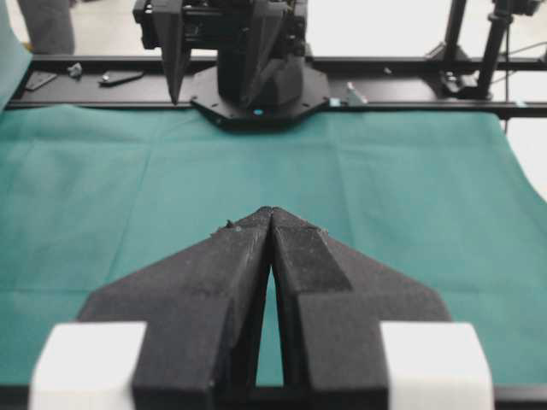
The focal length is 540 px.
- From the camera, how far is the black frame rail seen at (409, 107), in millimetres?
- ~728 millimetres
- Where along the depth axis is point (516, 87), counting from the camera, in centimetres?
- ~80.8 centimetres
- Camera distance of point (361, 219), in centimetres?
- ~54.7 centimetres
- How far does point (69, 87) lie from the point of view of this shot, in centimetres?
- ~76.9 centimetres
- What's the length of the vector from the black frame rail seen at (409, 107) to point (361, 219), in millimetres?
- ~251 millimetres
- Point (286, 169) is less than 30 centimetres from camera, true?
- no
